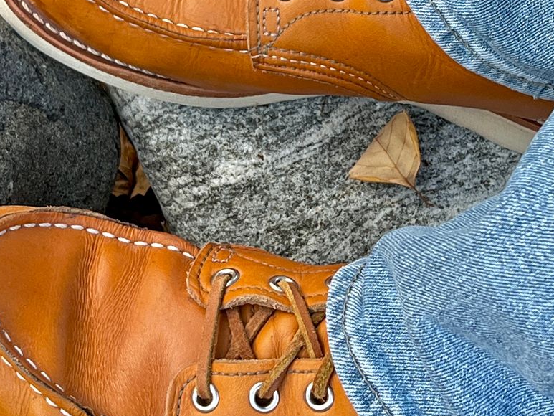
- depth of the speckled granite rock at pixel (301, 173)
[centimeters] Leave out the unit.
= 53.0
